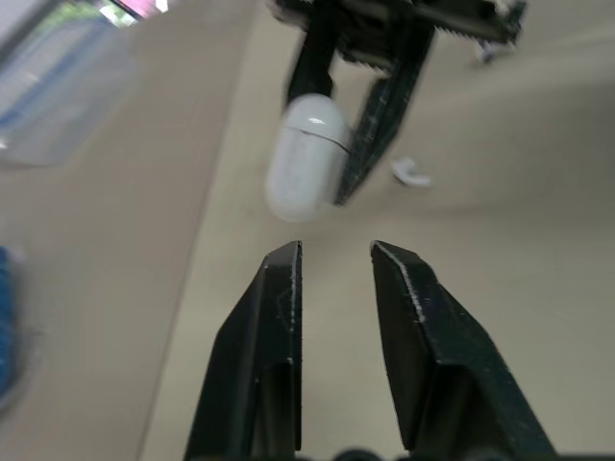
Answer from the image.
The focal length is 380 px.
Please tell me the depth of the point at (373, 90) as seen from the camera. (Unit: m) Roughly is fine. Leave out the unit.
0.14
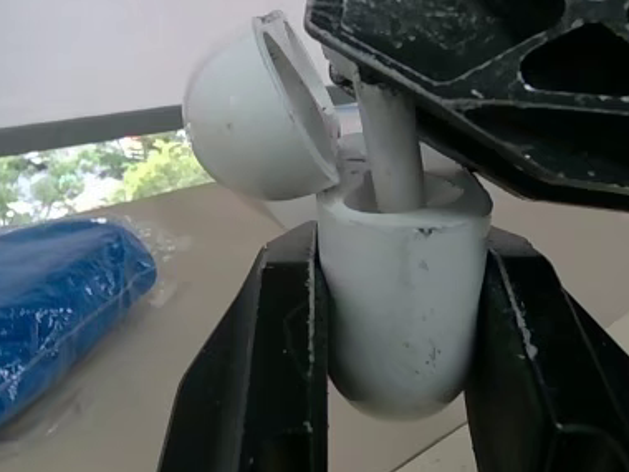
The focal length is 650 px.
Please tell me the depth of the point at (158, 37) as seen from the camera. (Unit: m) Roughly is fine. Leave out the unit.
0.71
